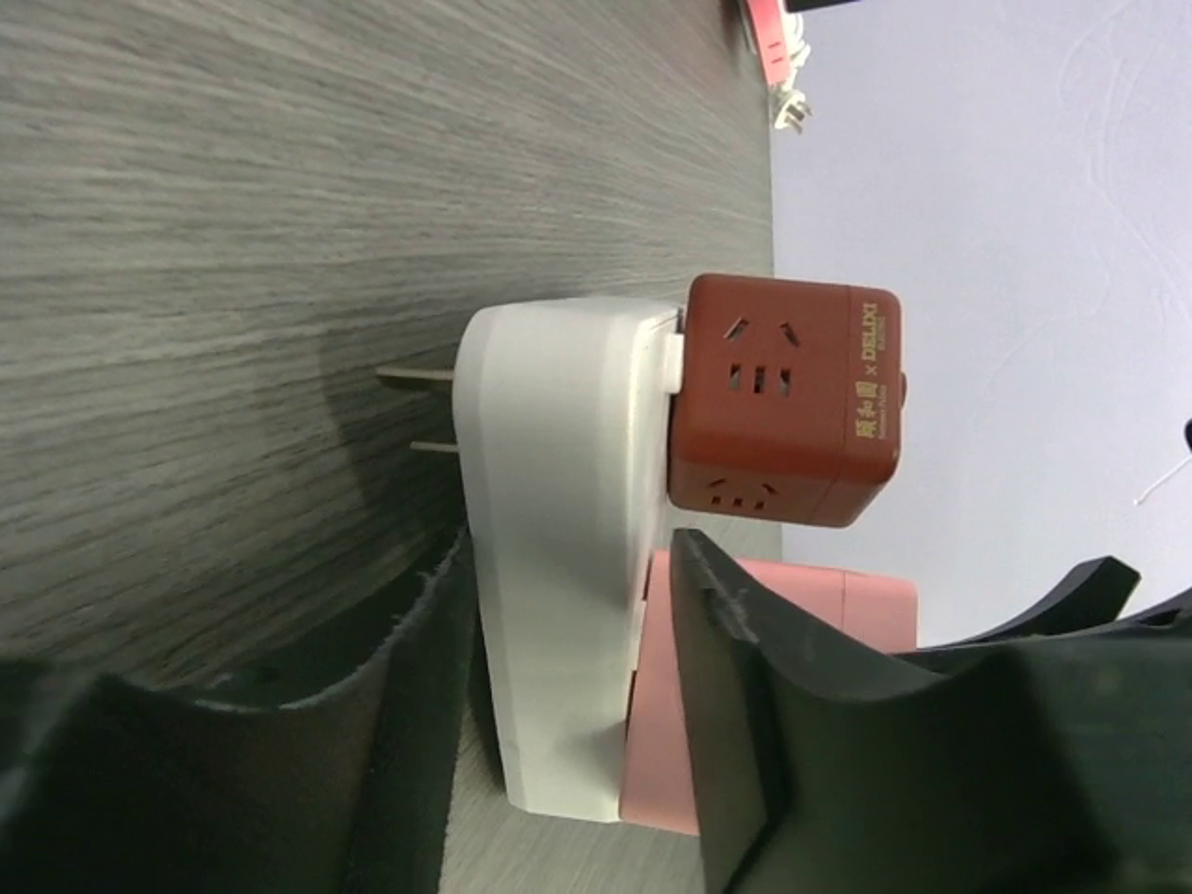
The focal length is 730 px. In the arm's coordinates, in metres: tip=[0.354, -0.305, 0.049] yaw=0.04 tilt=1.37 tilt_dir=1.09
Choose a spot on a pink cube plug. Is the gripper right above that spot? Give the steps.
Pink cube plug: at (861, 608)
Going straight down, the gripper lands at: (581, 540)
Offset right in the picture ≈ 0.038 m
Offset up in the picture ≈ -0.016 m
Picture right, in the arm's axes = (cos(yaw), sin(yaw)) = (cos(0.04), sin(0.04)) = (0.999, 0.040)
Picture up, in the arm's axes = (-sin(yaw), cos(yaw)) = (-0.040, 0.999)
Move = offset right · picture right + offset up · picture up = 0.038 · (0.999, 0.040) + (-0.016) · (-0.040, 0.999) = (0.039, -0.014) m
Target = tip + move = (0.354, -0.305) + (0.039, -0.014) = (0.393, -0.319) m
Length of the move = √(0.039² + (-0.014)²) = 0.041 m
Lined up (within 0.02 m)? 0.041 ≥ 0.02, so no
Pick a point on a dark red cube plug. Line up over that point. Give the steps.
Dark red cube plug: at (783, 399)
Going straight down, the gripper lands at: (581, 540)
Offset right in the picture ≈ 0.039 m
Offset up in the picture ≈ 0.033 m
Picture right, in the arm's axes = (cos(yaw), sin(yaw)) = (cos(0.04), sin(0.04)) = (0.999, 0.040)
Picture up, in the arm's axes = (-sin(yaw), cos(yaw)) = (-0.040, 0.999)
Move = offset right · picture right + offset up · picture up = 0.039 · (0.999, 0.040) + 0.033 · (-0.040, 0.999) = (0.038, 0.035) m
Target = tip + move = (0.354, -0.305) + (0.038, 0.035) = (0.392, -0.270) m
Length of the move = √(0.038² + 0.035²) = 0.052 m
Lined up to begin with (within 0.02 m)? 0.052 ≥ 0.02, so no
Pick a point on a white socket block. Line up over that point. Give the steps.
White socket block: at (561, 485)
Going straight down, the gripper lands at: (581, 540)
Offset right in the picture ≈ -0.025 m
Offset up in the picture ≈ 0.009 m
Picture right, in the arm's axes = (cos(yaw), sin(yaw)) = (cos(0.04), sin(0.04)) = (0.999, 0.040)
Picture up, in the arm's axes = (-sin(yaw), cos(yaw)) = (-0.040, 0.999)
Move = offset right · picture right + offset up · picture up = -0.025 · (0.999, 0.040) + 0.009 · (-0.040, 0.999) = (-0.025, 0.008) m
Target = tip + move = (0.354, -0.305) + (-0.025, 0.008) = (0.329, -0.297) m
Length of the move = √((-0.025)² + 0.008²) = 0.026 m
Lined up to begin with (within 0.02 m)? 0.026 ≥ 0.02, so no
